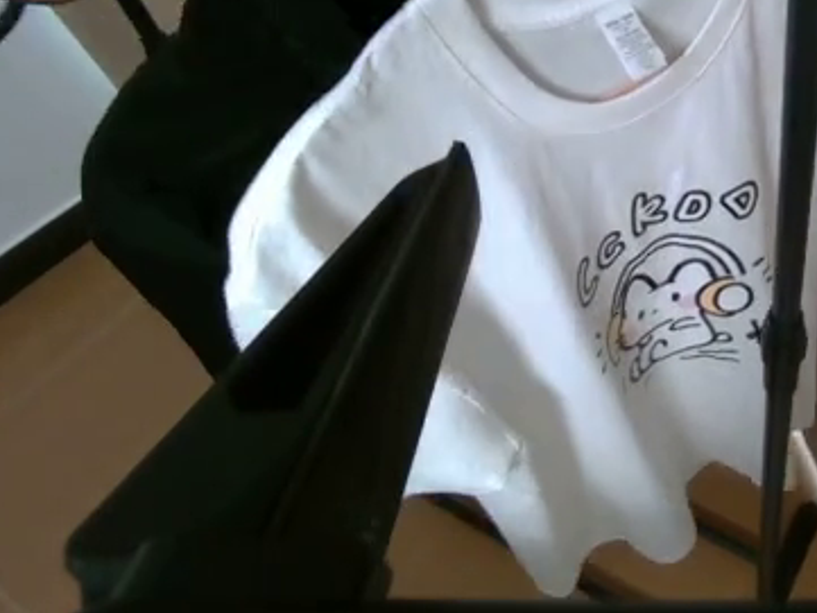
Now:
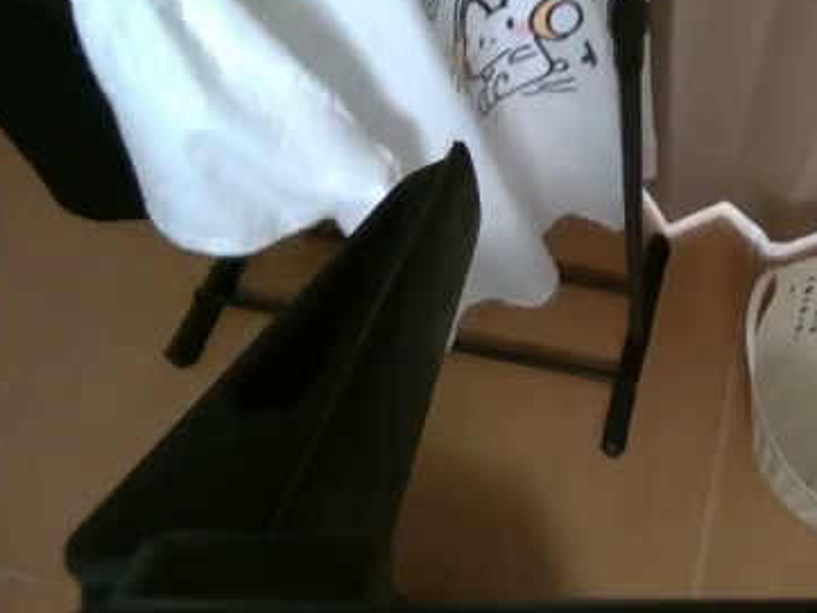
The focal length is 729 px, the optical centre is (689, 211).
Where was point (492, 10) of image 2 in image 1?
[657, 285]
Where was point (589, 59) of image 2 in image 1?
[754, 336]
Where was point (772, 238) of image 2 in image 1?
out of view
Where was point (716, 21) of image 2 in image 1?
out of view
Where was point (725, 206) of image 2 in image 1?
out of view
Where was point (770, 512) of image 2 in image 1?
out of view
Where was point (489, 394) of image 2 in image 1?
out of view
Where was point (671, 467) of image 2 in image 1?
out of view
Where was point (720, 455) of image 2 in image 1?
out of view
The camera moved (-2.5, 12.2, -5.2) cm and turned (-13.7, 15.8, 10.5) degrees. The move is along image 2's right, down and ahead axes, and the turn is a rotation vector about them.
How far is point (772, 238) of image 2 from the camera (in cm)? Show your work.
Same point in image 1: out of view, so can't triangulate
Depth by eye ~ 141.5 cm
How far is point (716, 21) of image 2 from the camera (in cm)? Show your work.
Same point in image 1: out of view, so can't triangulate
Depth by eye ~ 94.4 cm
